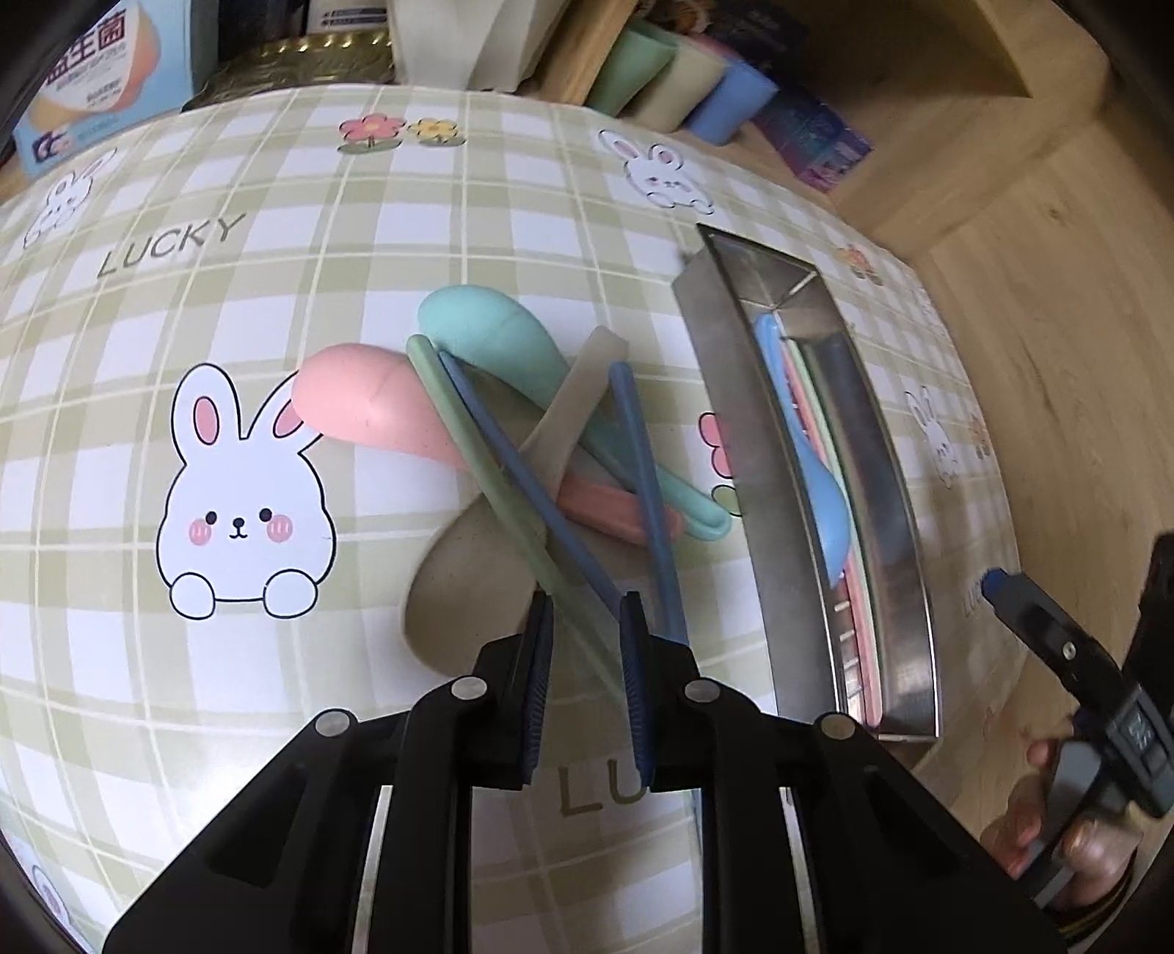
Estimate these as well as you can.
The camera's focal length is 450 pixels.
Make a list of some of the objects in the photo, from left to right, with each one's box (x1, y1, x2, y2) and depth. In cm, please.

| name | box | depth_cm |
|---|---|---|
| pink spoon | [292, 343, 684, 546] | 12.9 |
| beige spoon | [402, 327, 628, 675] | 12.8 |
| green chopstick | [406, 335, 625, 701] | 13.3 |
| teal spoon | [418, 285, 732, 541] | 15.2 |
| blue chopstick | [439, 352, 621, 620] | 14.0 |
| blue chopstick | [609, 362, 688, 645] | 16.2 |
| metal rectangular tray | [673, 225, 941, 748] | 22.5 |
| blue spoon | [754, 313, 851, 585] | 18.5 |

